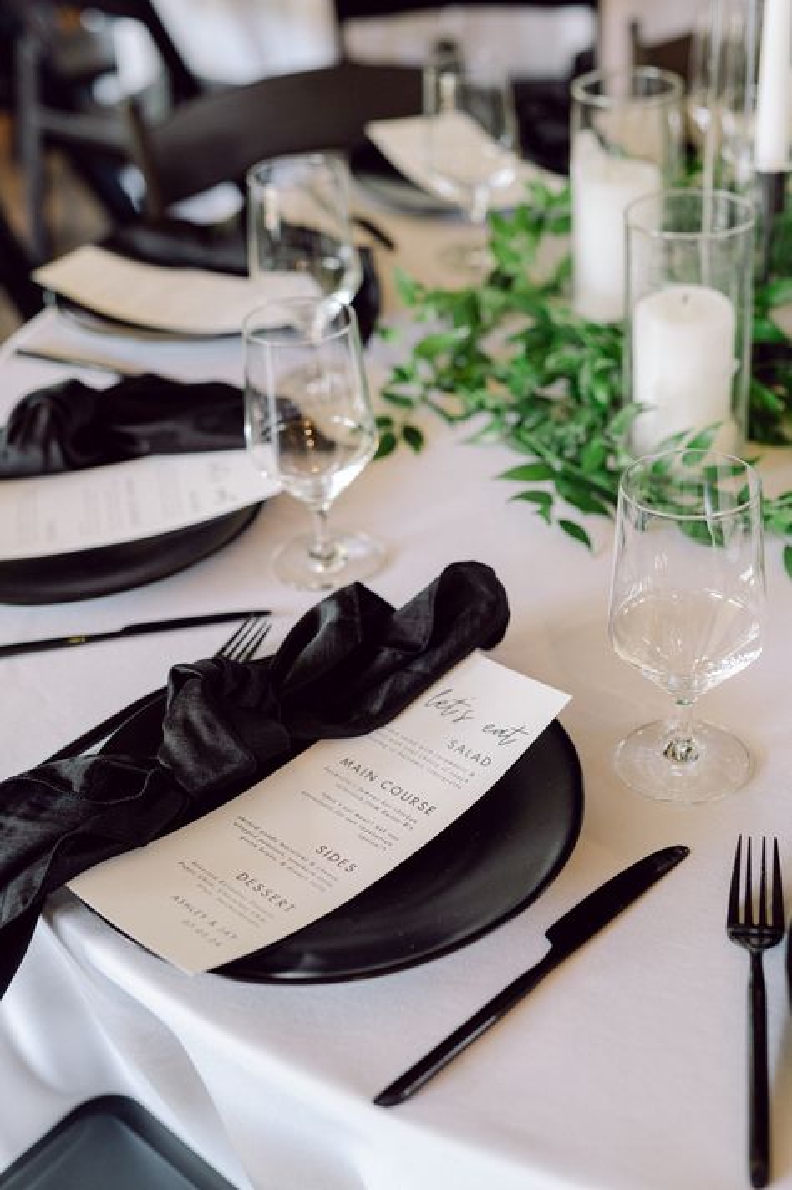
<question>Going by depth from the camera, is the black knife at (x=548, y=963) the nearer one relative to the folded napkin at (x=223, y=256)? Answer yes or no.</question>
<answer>yes</answer>
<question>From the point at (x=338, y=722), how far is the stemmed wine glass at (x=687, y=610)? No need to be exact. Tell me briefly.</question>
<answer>~7 in</answer>
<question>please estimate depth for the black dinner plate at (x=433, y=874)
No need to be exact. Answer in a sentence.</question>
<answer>The black dinner plate at (x=433, y=874) sits about 39 in away.</answer>
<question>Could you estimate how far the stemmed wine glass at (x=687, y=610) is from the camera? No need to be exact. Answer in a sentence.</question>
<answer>The camera is 42 in from the stemmed wine glass at (x=687, y=610).</answer>
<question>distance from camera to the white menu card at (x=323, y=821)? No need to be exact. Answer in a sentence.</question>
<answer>It's roughly 40 in from the lens.</answer>
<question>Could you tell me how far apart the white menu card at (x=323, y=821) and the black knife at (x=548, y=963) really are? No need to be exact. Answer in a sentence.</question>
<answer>My estimate is 5 in.</answer>
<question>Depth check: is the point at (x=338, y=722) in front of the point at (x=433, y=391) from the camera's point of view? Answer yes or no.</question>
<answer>yes</answer>
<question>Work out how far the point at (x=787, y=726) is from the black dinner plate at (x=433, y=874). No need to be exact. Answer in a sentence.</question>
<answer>They're about 8 in apart.</answer>
